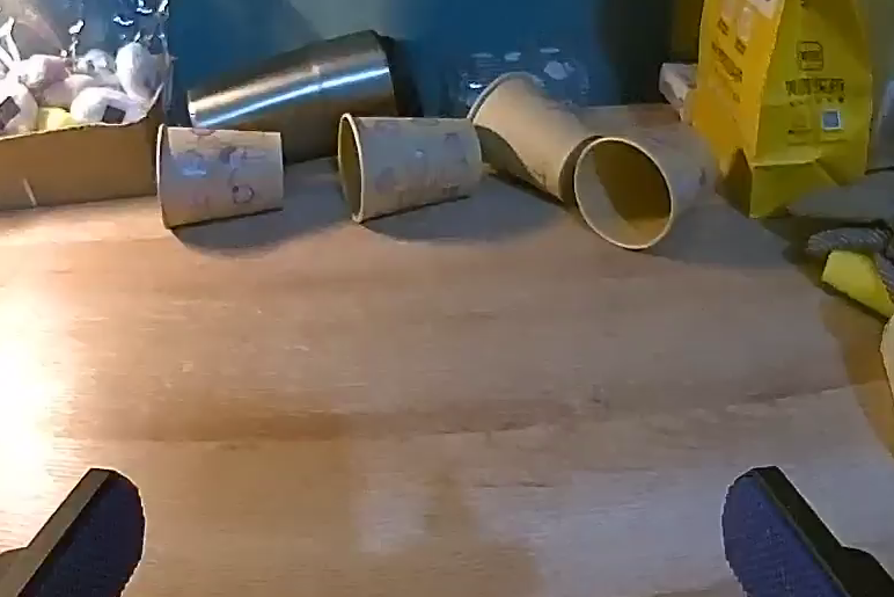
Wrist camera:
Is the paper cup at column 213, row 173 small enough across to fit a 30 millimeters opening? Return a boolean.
False
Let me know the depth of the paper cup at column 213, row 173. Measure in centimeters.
44.7 centimeters
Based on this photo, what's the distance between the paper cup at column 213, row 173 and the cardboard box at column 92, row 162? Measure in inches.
4.9 inches
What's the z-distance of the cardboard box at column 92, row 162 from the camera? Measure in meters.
0.489 meters
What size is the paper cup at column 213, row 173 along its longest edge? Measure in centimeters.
8.5 centimeters
